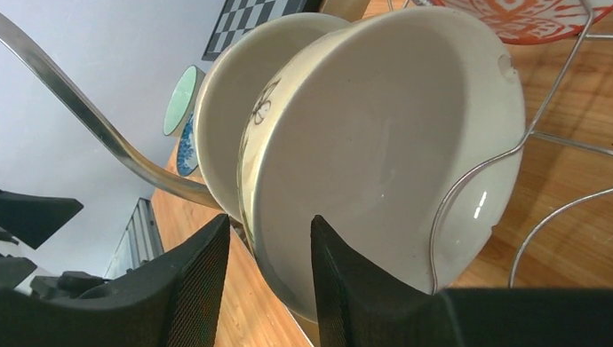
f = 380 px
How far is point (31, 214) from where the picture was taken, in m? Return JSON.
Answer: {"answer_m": 0.351}
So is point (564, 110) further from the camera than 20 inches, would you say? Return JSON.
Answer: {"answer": false}
